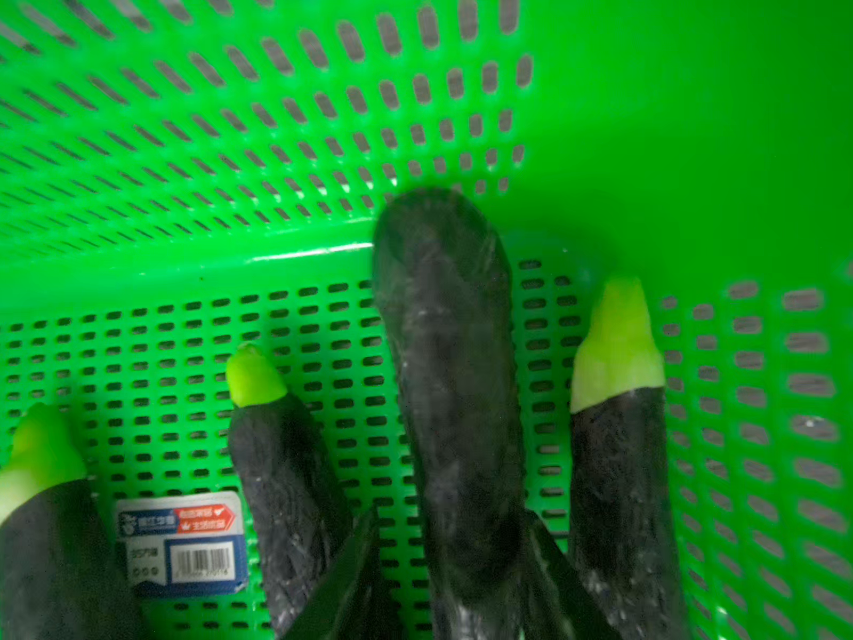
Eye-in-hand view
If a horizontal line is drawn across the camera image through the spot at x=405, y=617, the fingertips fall above it.
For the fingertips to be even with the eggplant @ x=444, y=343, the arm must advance 0.9 cm.
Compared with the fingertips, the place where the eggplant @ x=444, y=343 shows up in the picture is higher.
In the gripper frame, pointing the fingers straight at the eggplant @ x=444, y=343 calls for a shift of 0.3 cm left and 4.7 cm up.
